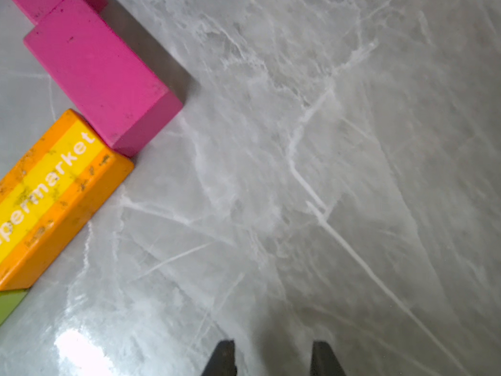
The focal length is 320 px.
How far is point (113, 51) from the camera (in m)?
0.12
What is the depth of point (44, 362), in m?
0.12
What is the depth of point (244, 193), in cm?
12.2
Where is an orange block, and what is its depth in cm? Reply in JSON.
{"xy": [41, 204], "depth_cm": 11.3}
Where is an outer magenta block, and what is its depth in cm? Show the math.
Pixel: (127, 104)
Edge pixels: (44, 16), (154, 134)
Apparent size = √((154 − 44)² + (134 − 16)²) = 161 px
True size ≈ 6.3 cm
Depth = focal length × true size / apparent size = 320 × 6.3 / 161 = 12.5 cm
